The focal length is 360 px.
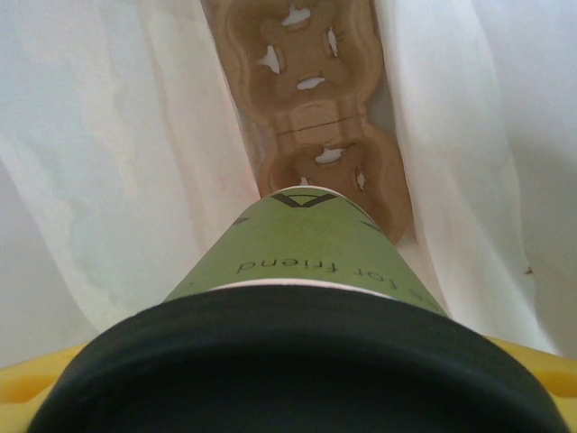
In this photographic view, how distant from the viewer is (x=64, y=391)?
63 mm

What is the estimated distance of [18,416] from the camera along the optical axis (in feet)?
0.187

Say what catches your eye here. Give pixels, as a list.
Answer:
- takeout coffee [312, 248]

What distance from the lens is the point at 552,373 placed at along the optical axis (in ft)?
0.232

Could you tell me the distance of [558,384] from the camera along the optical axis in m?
0.070

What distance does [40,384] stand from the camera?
7.1 cm
